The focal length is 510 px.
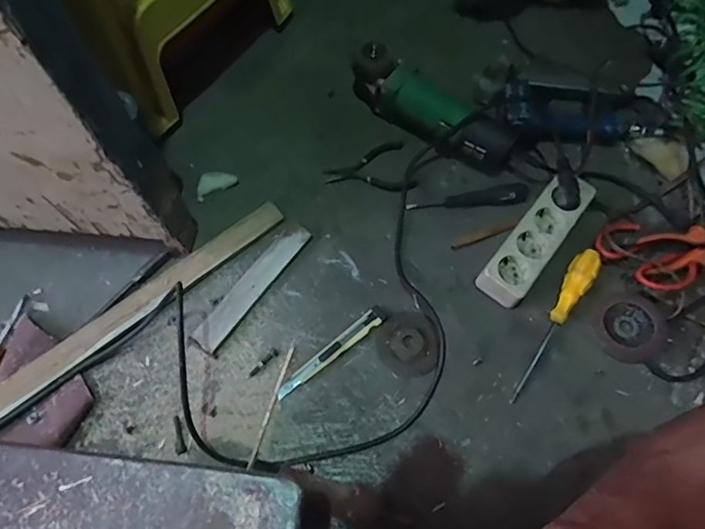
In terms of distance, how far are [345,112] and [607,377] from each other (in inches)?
19.40

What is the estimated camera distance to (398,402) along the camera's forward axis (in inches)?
22.70

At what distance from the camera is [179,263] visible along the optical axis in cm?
62.2

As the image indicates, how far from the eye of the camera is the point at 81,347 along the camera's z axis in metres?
0.57

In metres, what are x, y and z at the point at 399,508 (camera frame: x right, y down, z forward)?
(0.047, 0.247, 0.512)

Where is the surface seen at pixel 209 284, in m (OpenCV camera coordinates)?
(-0.177, 0.024, 0.628)

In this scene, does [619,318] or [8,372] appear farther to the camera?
[619,318]

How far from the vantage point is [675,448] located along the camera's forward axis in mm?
301

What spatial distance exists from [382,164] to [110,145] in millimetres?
362

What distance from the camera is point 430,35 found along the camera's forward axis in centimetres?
81.9

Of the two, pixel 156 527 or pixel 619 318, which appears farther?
pixel 619 318

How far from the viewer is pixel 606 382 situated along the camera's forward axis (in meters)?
0.60

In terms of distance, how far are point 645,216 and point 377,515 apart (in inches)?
20.65

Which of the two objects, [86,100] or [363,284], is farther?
[363,284]

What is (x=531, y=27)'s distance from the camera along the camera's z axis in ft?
2.55

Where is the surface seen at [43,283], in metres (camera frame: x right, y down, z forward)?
(-0.382, 0.023, 0.626)

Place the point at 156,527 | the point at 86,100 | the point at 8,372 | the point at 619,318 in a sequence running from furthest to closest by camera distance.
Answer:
the point at 619,318 → the point at 8,372 → the point at 86,100 → the point at 156,527

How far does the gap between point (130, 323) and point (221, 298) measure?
0.11m

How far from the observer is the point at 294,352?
0.59 meters

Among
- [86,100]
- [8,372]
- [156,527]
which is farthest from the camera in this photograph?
[8,372]

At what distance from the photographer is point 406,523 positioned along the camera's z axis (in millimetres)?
506

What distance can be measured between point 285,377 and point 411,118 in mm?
387

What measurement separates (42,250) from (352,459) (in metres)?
0.46
